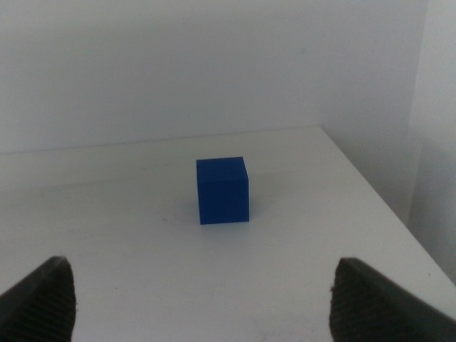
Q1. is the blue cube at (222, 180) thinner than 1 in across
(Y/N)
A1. N

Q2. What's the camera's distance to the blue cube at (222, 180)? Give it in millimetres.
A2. The blue cube at (222, 180) sits about 426 mm away.

